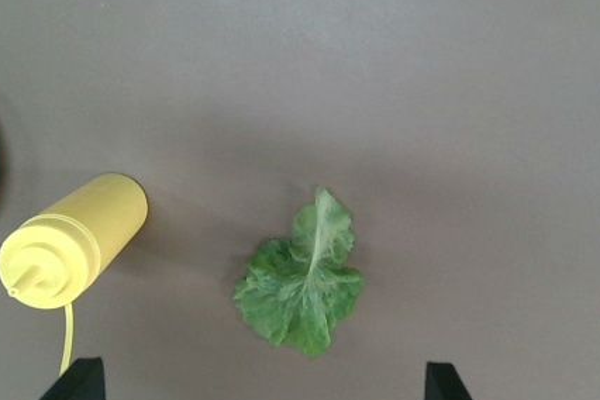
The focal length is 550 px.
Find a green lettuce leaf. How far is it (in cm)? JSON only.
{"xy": [297, 289], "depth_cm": 52.7}
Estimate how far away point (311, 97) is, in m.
0.51
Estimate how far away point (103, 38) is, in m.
0.50
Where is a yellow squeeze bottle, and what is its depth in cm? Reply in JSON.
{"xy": [57, 254], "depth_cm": 36.5}
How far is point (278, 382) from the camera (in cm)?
57.1
